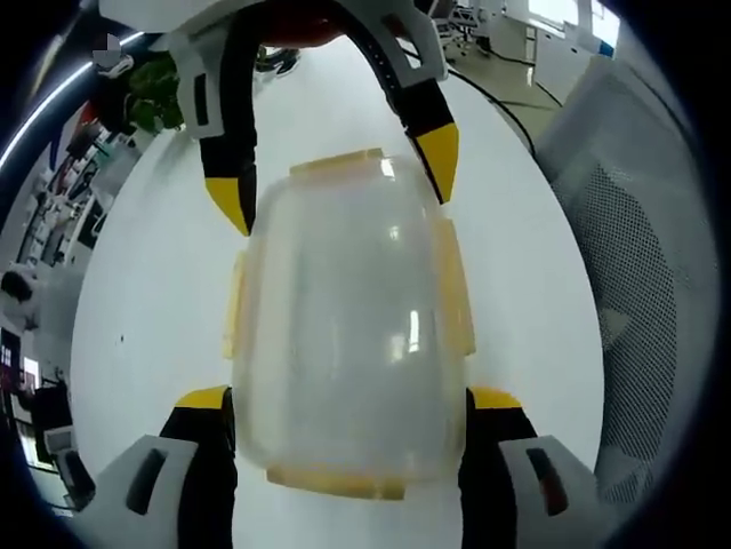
- What distance is point (x=481, y=255) from the camera at? (in cm) No need to be exact. Leave out the unit.
= 17
- Quick one: depth of point (x=536, y=216)? (in cm) No need to be exact. Leave out the unit.
= 17
- What is the depth value of point (x=514, y=359)? (in cm) No need to be exact. Leave out the unit.
= 14
- Compare the depth of point (x=388, y=77) and point (x=523, y=343). Which is farther?
= point (x=523, y=343)
- Depth estimate for point (x=278, y=134), please. (in cm) No need to be exact. Leave out the unit.
= 31
- What distance is point (x=168, y=172) from the camera at? (in cm) No need to be exact. Leave out the unit.
= 43
- Point (x=388, y=77) is how far from point (x=168, y=172)? (in cm) No need to be exact. Leave out the unit.
= 65
